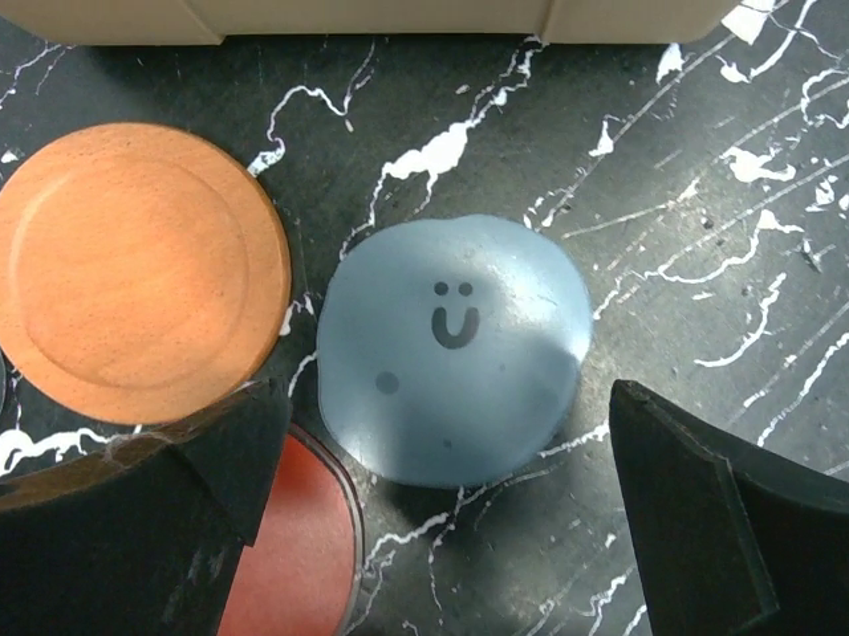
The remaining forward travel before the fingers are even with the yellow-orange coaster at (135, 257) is 4.3 cm.
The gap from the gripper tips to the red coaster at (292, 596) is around 8.8 cm.
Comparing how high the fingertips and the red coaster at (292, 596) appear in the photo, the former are higher.
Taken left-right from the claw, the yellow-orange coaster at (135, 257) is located 9.2 cm left.
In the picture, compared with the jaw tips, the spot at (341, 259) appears higher.
